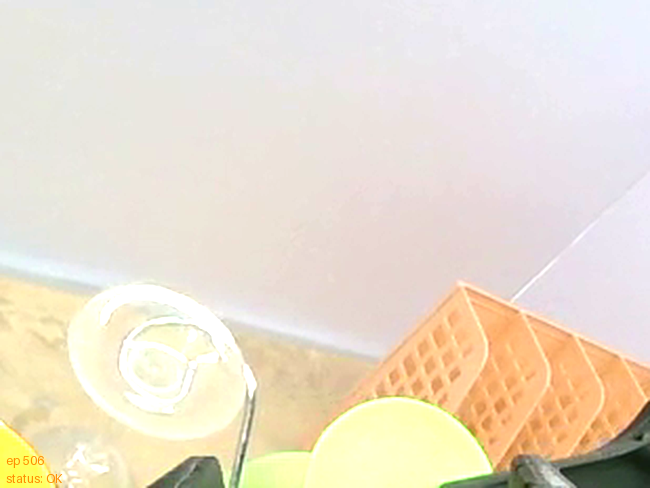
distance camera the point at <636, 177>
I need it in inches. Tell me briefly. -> Around 39.1 inches.
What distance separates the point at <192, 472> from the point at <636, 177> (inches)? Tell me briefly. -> approx 37.8 inches
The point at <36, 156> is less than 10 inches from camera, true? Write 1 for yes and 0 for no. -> 0
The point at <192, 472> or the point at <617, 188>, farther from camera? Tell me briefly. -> The point at <617, 188> sits farther back.
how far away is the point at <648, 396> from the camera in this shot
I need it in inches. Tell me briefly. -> Maybe 32.9 inches.
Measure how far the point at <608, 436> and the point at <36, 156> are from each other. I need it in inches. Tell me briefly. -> Somewhere around 23.6 inches.
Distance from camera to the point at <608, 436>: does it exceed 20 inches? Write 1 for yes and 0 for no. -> 1
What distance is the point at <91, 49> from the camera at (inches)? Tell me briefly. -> Maybe 27.3 inches.
